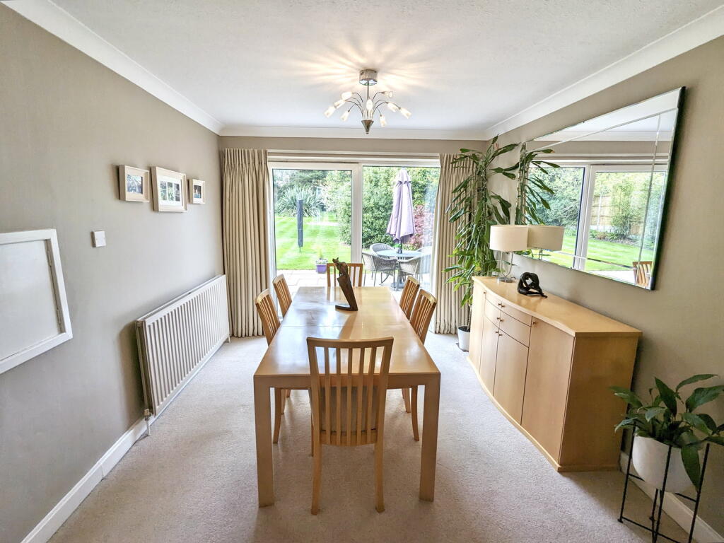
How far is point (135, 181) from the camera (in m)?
2.21
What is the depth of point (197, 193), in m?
3.12
